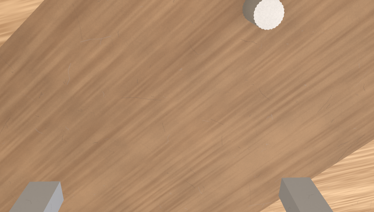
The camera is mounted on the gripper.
- the surface at (128, 78) observed depth: 22 cm.
- camera proximity the cap at (264, 13) vs the surface at (200, 45): The cap at (264, 13).
- sensor-to-surface at (367, 148) distance: 26 cm.
